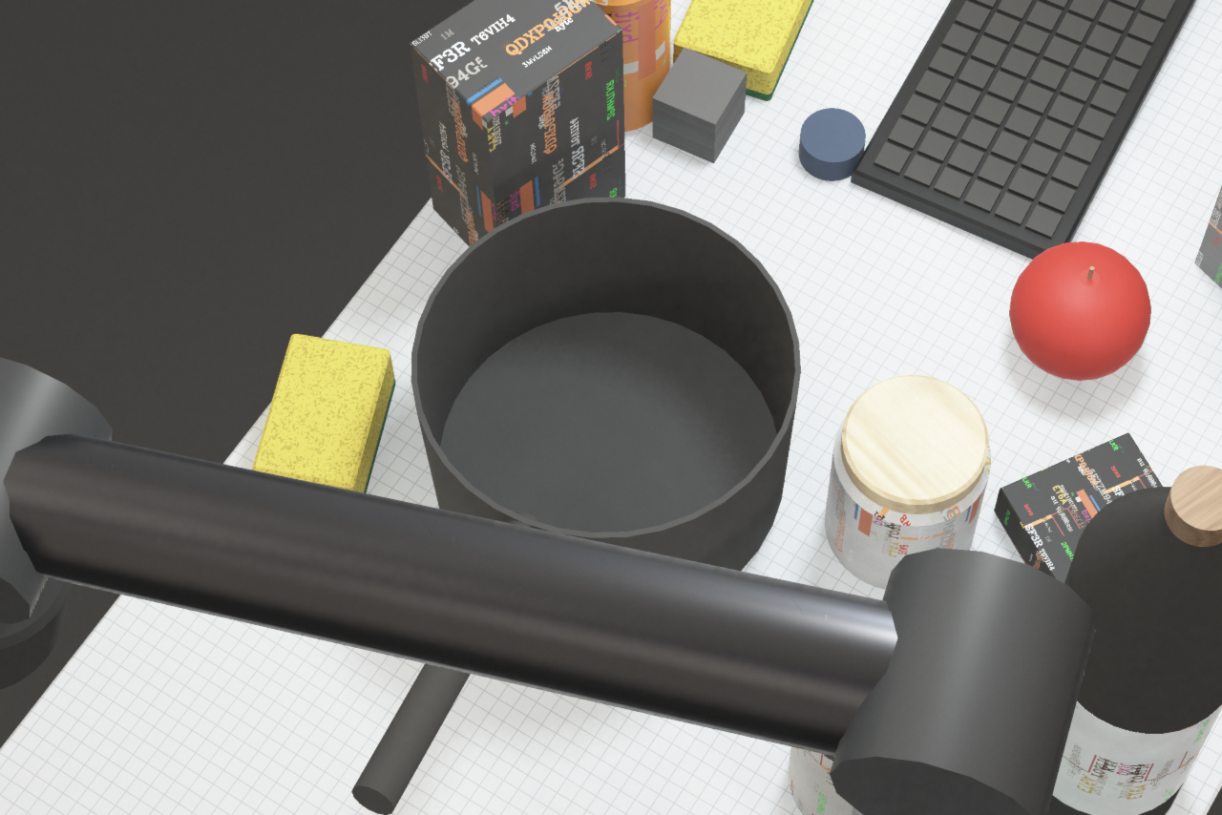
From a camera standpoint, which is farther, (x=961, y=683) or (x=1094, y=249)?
(x=1094, y=249)

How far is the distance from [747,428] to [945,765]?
736mm

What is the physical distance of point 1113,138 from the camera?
1.51 m

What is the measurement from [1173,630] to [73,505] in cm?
51.0

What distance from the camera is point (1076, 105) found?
151.8cm

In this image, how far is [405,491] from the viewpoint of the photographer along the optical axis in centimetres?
142.6

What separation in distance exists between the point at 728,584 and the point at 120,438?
1.51 metres

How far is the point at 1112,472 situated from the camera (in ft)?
4.57

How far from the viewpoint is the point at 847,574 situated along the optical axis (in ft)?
4.59

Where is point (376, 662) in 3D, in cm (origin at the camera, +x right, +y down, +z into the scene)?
(-12.4, 13.6, 137.8)

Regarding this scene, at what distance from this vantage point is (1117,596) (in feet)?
3.66

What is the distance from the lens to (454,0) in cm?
241.1

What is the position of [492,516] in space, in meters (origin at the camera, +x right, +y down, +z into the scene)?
(-0.060, 0.055, 1.305)

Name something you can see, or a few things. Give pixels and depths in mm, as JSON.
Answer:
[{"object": "block", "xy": [699, 105], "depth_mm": 1494}, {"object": "sponge", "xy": [327, 412], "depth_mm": 1407}]

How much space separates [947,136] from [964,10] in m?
0.09

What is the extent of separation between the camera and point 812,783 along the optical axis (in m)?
1.28

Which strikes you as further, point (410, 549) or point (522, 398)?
point (522, 398)
